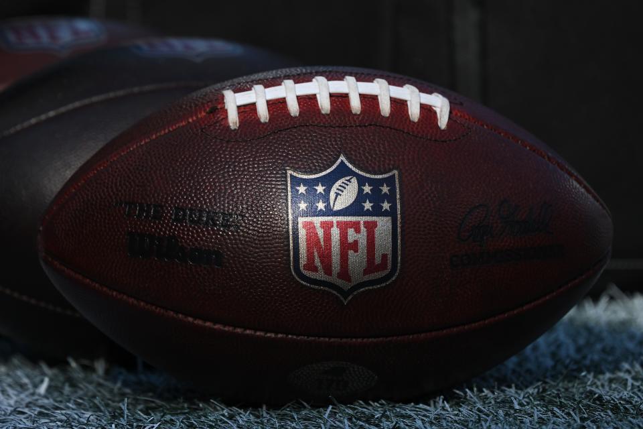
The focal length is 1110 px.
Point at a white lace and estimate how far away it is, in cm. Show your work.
Location: (335, 88)
Edge pixels: (223, 96), (448, 102)
Size in the image = √((448 − 223)² + (102 − 96)²) = 225 px
Actual size ≈ 11.2 cm
Depth = focal length × actual size ÷ size in the image = 1110 × 11.2 ÷ 225 = 55.3 cm
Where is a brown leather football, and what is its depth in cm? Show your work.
Location: (325, 236)
Edge pixels: (39, 240), (610, 236)
Size in the image = √((610 − 39)² + (240 − 236)²) = 571 px
Actual size ≈ 27.6 cm
Depth = focal length × actual size ÷ size in the image = 1110 × 27.6 ÷ 571 = 53.7 cm
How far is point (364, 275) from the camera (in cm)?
52.4
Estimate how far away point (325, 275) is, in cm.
52.3
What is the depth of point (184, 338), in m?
0.540
